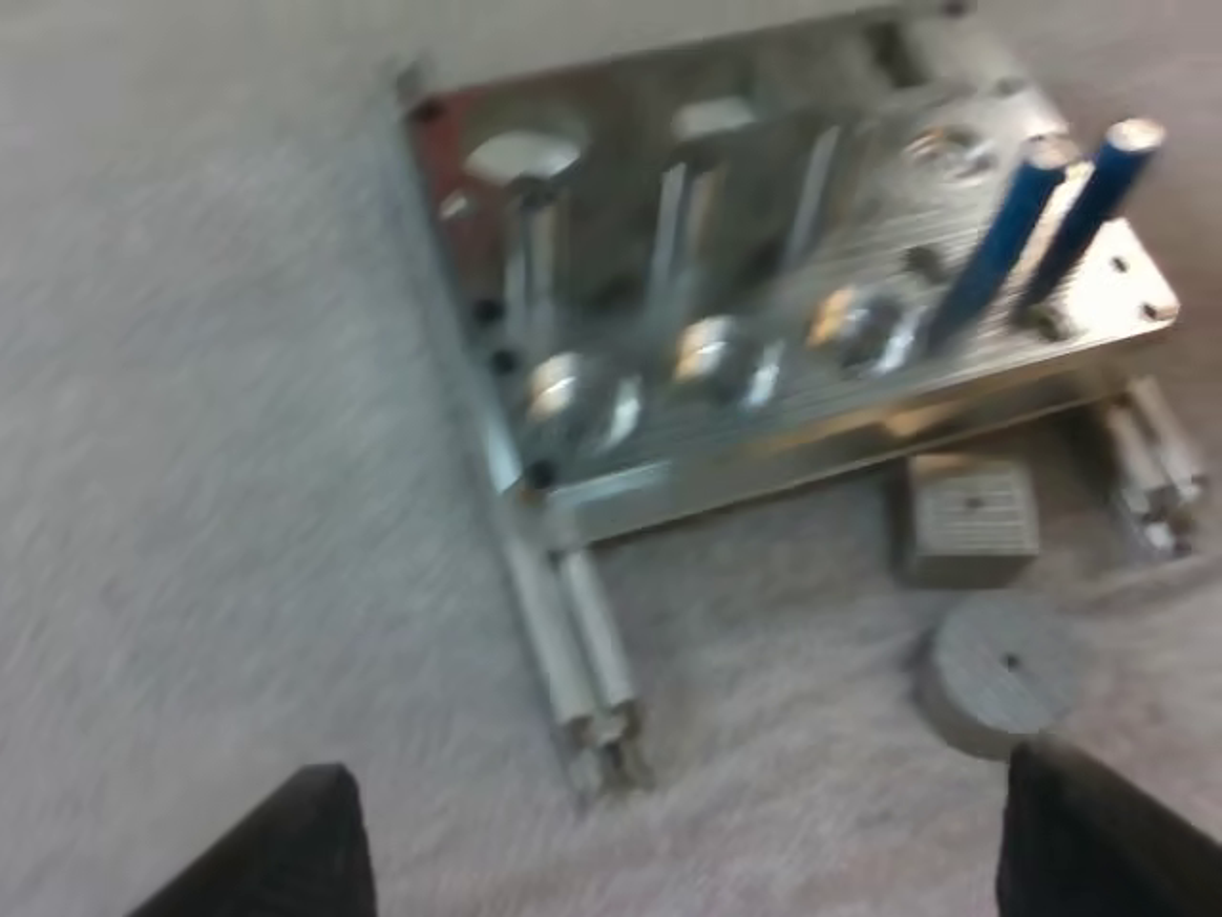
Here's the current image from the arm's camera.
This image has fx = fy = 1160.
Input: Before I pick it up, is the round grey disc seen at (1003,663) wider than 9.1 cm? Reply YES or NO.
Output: NO.
